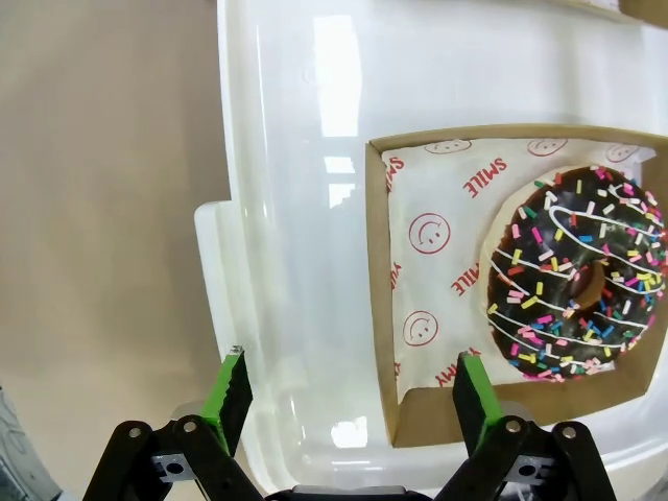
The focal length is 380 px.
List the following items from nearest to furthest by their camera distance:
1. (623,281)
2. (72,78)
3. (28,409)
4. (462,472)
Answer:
1. (462,472)
2. (623,281)
3. (72,78)
4. (28,409)

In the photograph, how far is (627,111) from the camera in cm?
13.2

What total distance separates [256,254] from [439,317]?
8.7 centimetres

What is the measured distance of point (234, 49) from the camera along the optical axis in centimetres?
13.1

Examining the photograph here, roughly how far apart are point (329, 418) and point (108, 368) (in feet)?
0.468

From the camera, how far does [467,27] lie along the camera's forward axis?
0.130 metres

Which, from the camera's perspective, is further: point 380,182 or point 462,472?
point 380,182

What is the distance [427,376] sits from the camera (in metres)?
0.177

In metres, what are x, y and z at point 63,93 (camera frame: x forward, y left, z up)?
(0.156, 0.151, 0.092)

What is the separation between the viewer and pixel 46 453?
9.72 inches

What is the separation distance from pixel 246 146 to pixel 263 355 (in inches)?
3.64

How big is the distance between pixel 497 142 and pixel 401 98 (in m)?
0.044

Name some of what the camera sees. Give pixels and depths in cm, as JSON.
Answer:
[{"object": "cardboard box", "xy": [382, 314], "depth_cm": 16.3}]

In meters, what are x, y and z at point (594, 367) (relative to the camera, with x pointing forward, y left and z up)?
(0.137, -0.116, -0.048)

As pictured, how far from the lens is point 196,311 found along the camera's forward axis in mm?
186

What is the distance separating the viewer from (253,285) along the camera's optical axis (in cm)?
15.7

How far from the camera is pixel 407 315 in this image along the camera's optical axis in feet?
0.552

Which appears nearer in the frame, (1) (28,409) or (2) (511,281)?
(2) (511,281)
